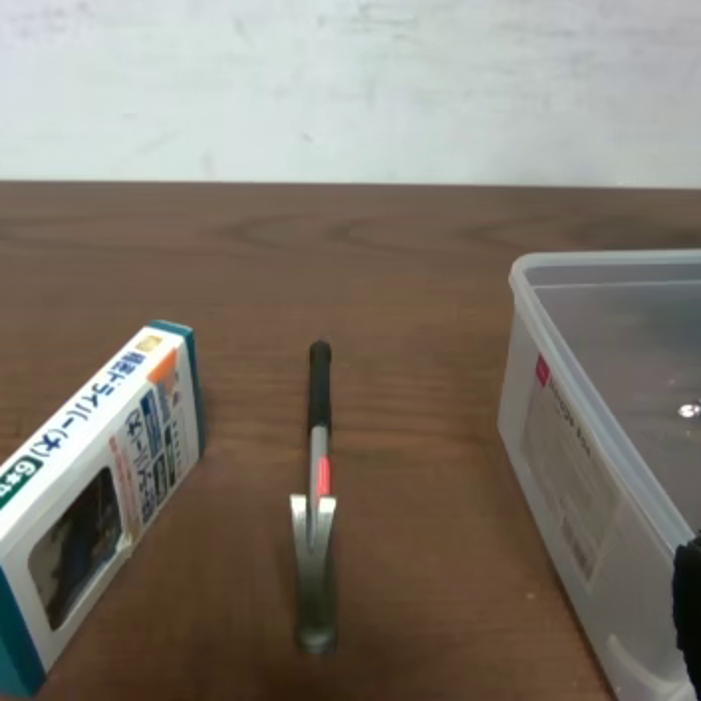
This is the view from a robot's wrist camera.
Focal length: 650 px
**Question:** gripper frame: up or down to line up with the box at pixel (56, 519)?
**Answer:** down

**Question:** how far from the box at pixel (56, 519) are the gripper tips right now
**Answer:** 0.159 metres

